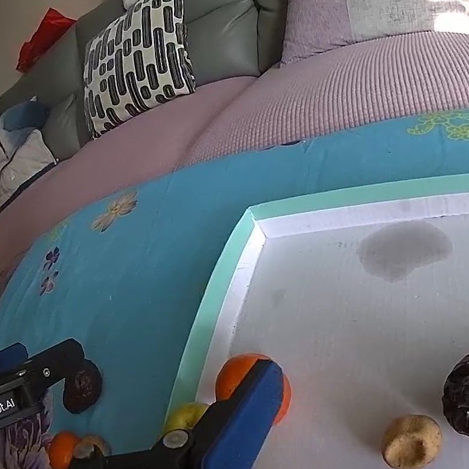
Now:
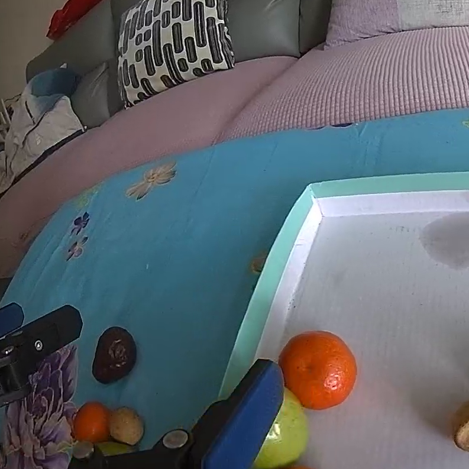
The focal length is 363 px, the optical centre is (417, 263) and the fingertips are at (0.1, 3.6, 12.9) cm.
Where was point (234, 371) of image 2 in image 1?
[179, 395]
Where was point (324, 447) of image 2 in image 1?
[262, 467]
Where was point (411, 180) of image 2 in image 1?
[348, 194]
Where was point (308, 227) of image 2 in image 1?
[250, 250]
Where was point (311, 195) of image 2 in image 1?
[251, 218]
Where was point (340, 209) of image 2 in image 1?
[281, 229]
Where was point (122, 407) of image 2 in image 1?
[90, 435]
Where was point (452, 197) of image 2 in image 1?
[388, 208]
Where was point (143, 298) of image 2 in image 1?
[107, 329]
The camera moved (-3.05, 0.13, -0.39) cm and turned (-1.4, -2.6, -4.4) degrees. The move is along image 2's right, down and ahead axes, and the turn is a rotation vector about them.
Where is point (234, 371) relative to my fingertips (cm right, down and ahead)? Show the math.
Same point in image 1: (179, 395)
Lens distortion: too large to triangulate
Depth by eye ≈ 16.5 cm
Right of the camera ≈ -9.5 cm
Down from the camera ≈ 5.6 cm
Offset = (right, down, depth) - fingertips = (-9.5, 5.6, 16.5) - (0.1, 3.6, 12.9) = (-9.6, 2.0, 3.6) cm
Is that point where the fingertips would close? no
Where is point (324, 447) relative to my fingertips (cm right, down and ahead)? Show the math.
Same point in image 1: (262, 467)
Lens distortion: too large to triangulate
Depth by eye ≈ 15.9 cm
Right of the camera ≈ -4.6 cm
Down from the camera ≈ 9.1 cm
Offset = (right, down, depth) - fingertips = (-4.6, 9.1, 15.9) - (0.1, 3.6, 12.9) = (-4.7, 5.5, 3.0) cm
Is that point where the fingertips would close? no
